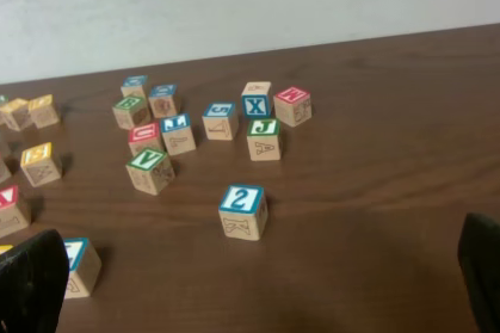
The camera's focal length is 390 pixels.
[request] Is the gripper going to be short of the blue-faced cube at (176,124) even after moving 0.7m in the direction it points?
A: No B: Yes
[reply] A: No
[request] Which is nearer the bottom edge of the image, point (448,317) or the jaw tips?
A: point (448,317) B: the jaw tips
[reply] A: point (448,317)
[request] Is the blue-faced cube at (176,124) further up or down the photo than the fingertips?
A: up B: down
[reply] A: up
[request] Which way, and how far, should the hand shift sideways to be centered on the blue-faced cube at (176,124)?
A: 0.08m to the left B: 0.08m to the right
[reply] A: 0.08m to the left
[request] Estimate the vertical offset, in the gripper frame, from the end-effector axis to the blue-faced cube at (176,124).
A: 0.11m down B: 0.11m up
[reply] A: 0.11m down
